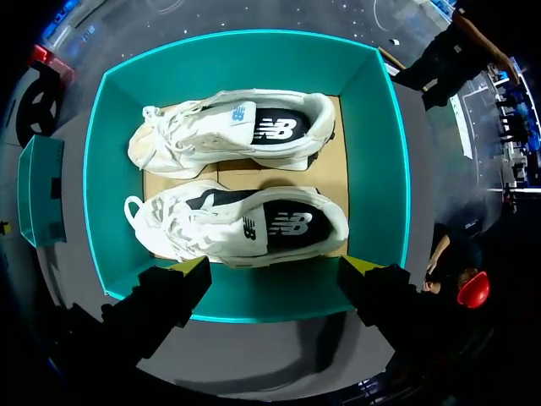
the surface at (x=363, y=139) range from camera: 22 cm
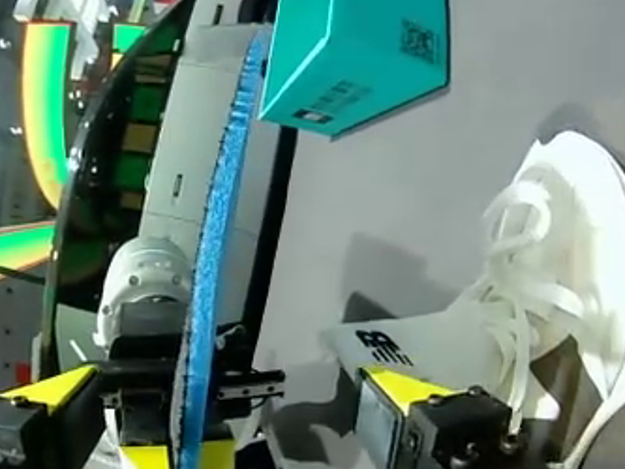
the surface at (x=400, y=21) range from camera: 36 cm
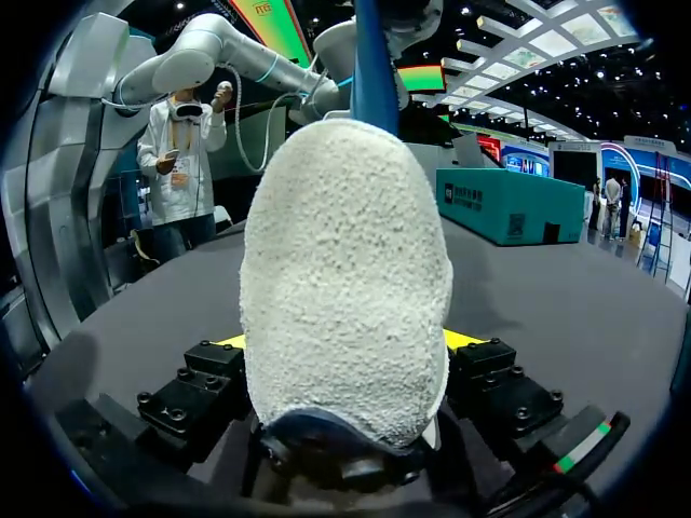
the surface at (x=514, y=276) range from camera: 24 cm
